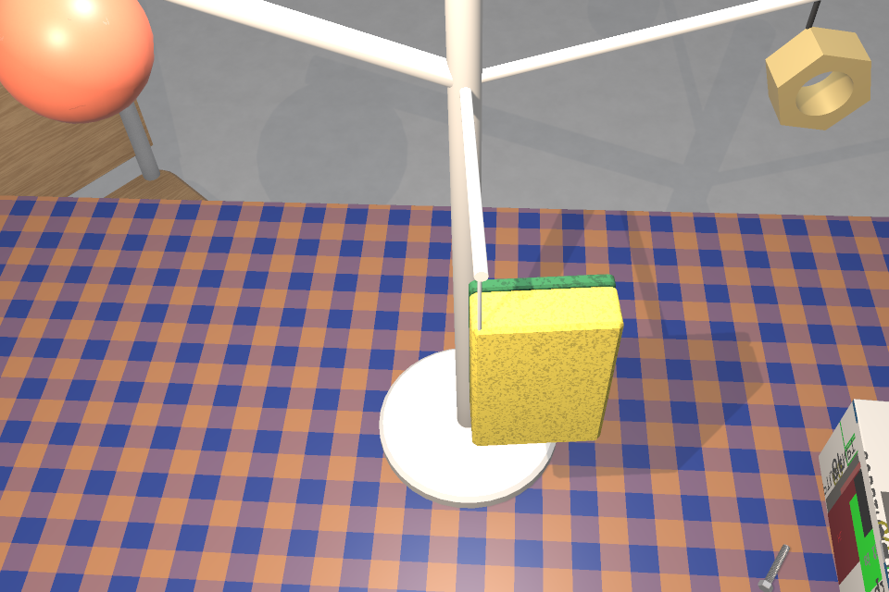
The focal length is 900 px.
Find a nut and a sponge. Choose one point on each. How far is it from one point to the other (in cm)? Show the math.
Nut: pixel (811, 62), depth ≈ 38.1 cm
Sponge: pixel (542, 358), depth ≈ 37.7 cm
Gap in the image plane ≈ 16.9 cm
Depth gap = 38.1 - 37.7 = 0.4 cm
Total distance = √(gap in the image plane² + depth gap²) = √(16.9² + 0.4²) = 16.9 cm
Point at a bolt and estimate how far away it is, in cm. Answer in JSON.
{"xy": [773, 570], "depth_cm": 57.0}
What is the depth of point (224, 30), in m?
2.53
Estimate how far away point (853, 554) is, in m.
0.55
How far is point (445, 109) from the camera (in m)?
2.30
